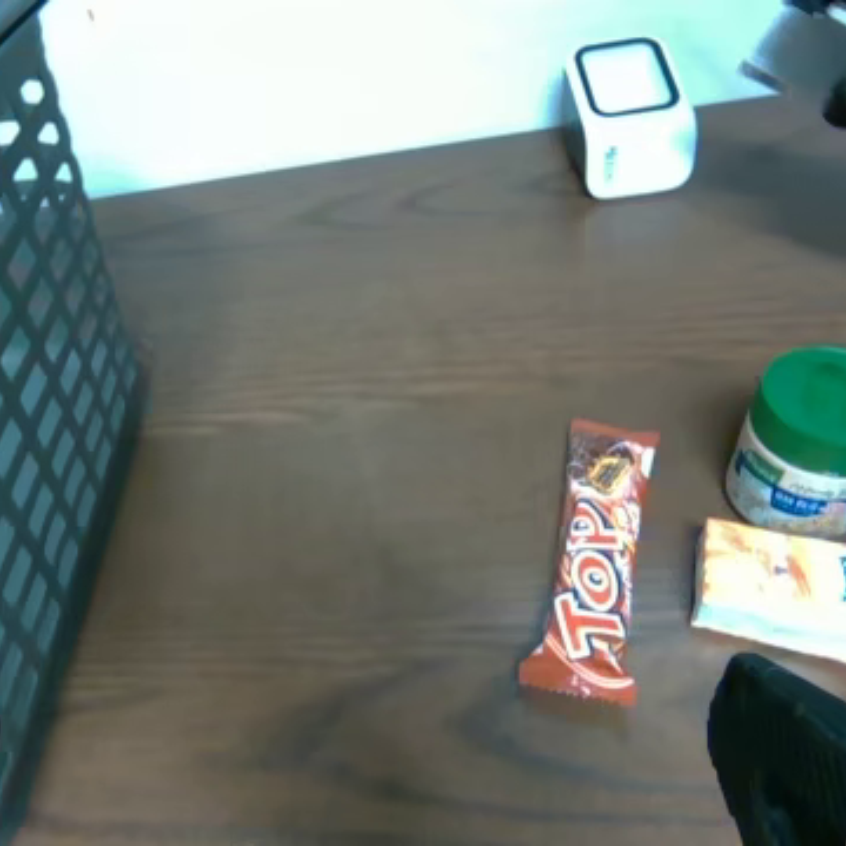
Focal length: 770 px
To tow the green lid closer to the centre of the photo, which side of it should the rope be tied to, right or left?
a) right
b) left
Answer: b
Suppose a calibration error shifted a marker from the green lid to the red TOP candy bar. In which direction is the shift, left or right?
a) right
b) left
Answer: b
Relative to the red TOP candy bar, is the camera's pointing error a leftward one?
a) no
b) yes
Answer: b
